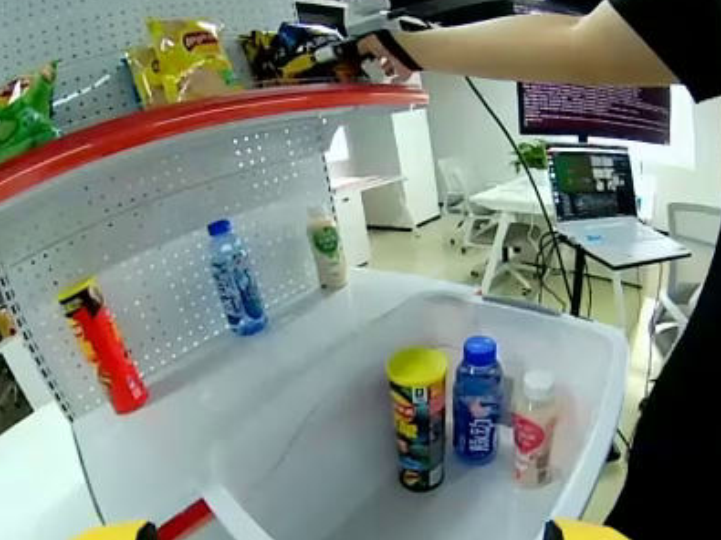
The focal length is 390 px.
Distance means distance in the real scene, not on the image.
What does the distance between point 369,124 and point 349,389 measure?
4.501 metres

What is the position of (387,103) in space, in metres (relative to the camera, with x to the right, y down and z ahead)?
(0.043, -0.261, 0.558)

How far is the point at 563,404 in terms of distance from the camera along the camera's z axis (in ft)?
1.386

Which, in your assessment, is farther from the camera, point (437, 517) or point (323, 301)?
point (323, 301)

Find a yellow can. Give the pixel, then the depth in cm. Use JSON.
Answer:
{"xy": [420, 420], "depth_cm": 41.6}

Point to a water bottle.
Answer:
[236, 281]

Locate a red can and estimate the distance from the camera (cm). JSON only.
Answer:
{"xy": [101, 347], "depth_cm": 44.7}

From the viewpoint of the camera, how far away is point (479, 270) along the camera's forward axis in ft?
10.507

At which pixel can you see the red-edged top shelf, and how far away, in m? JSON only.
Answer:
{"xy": [168, 128], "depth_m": 0.335}

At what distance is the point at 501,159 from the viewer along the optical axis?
14.893ft

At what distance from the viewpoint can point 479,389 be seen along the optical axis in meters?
0.438

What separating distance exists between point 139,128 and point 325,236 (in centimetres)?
47.6

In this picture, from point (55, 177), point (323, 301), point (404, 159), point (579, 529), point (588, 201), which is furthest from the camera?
point (404, 159)

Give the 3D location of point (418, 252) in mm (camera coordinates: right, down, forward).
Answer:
(586, -183, 3869)

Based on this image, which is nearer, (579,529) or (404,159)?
(579,529)

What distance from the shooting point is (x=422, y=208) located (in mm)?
4770

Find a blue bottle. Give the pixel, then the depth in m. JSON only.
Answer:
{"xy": [477, 400], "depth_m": 0.441}

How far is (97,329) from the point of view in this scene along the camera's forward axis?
44.2 centimetres

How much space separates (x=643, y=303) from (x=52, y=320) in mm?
3154

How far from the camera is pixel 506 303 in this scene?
0.481 m

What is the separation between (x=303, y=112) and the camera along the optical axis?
18.00 inches

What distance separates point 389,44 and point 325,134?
1.126 ft

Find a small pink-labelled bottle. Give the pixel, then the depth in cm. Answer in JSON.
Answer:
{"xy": [535, 427], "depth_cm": 40.0}
